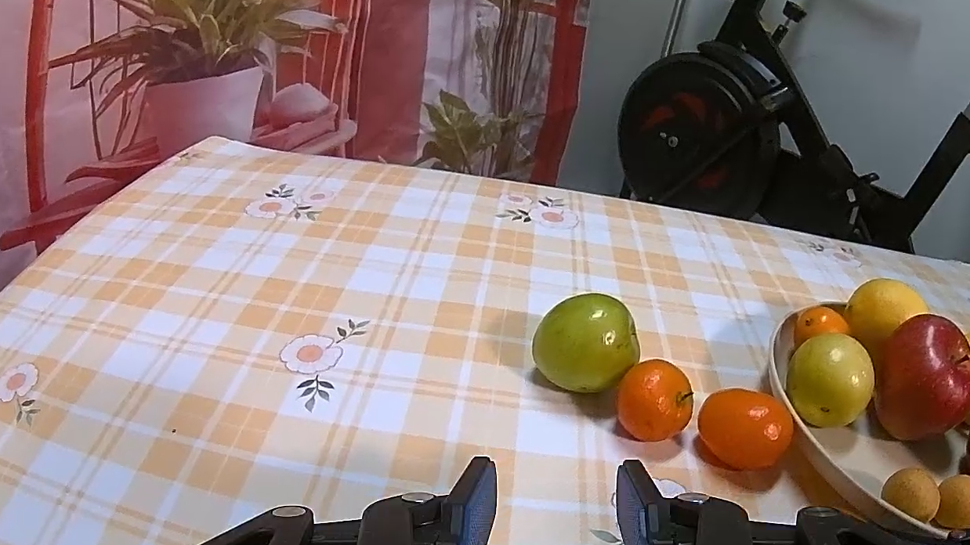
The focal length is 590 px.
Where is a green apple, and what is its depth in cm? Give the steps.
Position in the image: (584, 345)
Edges: (533, 354), (636, 334)
Span in pixels = √((636 - 533)² + (354 - 334)²) = 105 px
Actual span ≈ 4.7 cm
Distance from the camera = focal length · actual span / span in pixels = 590 · 4.7 / 105 = 26.4 cm
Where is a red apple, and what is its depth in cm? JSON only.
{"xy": [928, 377], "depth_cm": 24.0}
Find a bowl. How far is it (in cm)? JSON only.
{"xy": [859, 455], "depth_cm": 25.9}
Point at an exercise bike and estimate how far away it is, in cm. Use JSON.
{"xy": [702, 123], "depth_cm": 131.9}
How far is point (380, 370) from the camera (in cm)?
26.5
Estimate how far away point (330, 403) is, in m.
0.242
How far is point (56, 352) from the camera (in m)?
0.223
